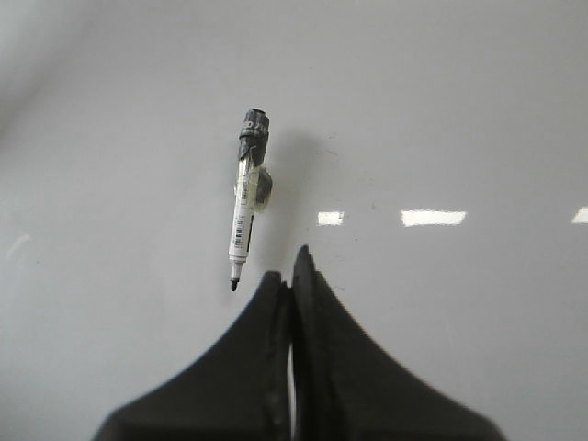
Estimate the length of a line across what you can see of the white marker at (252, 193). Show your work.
Actual size ~ 10.9 cm
Opposite edges: (247, 258), (260, 110)
Apparent size = sqrt((260 - 247)**2 + (258 - 110)**2) = 149 px
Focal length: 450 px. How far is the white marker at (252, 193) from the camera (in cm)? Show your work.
Distance from the camera = focal length * actual size / apparent size = 450 * 10.9 / 149 = 32.9 cm
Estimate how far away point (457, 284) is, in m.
0.348
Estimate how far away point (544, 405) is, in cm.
34.2
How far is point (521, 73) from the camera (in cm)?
37.4
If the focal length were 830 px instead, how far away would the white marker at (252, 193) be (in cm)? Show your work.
Distance from the camera = focal length * actual size / apparent size = 830 * 10.9 / 149 = 60.7 cm
